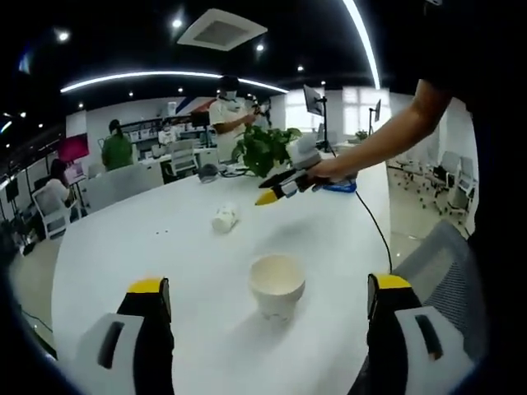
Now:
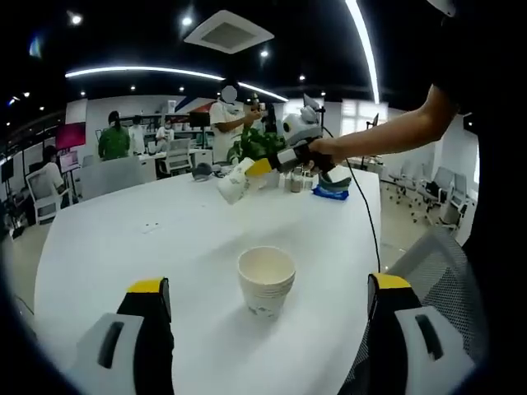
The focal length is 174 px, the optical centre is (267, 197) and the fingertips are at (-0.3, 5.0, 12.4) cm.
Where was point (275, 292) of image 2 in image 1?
[287, 299]
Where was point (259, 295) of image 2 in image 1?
[272, 302]
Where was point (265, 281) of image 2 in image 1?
[277, 292]
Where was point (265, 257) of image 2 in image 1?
[275, 267]
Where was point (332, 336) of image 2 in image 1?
[342, 337]
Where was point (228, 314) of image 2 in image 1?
[241, 320]
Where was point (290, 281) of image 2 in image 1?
[300, 289]
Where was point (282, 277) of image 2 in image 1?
[292, 287]
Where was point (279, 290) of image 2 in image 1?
[291, 298]
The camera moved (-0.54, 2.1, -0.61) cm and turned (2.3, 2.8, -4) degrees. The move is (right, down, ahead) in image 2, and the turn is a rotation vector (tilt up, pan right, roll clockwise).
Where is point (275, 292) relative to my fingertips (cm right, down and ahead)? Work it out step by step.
Same point in image 1: (287, 299)
Lens distortion: too large to triangulate
Depth by eye ≈ 18.1 cm
Right of the camera ≈ 0.9 cm
Down from the camera ≈ 11.0 cm
Offset = (right, down, depth) - fingertips = (0.9, 11.0, 18.1) - (-0.3, 5.0, 12.4) = (1.2, 6.0, 5.7) cm
Between the fingers? no
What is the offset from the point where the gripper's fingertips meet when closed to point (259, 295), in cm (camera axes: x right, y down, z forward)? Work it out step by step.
Same point in image 1: (272, 302)
Lens distortion: too large to triangulate
Depth by eye ≈ 18.3 cm
Right of the camera ≈ -0.9 cm
Down from the camera ≈ 11.5 cm
Offset = (right, down, depth) - fingertips = (-0.9, 11.5, 18.3) - (-0.3, 5.0, 12.4) = (-0.6, 6.5, 5.9) cm
Between the fingers? no
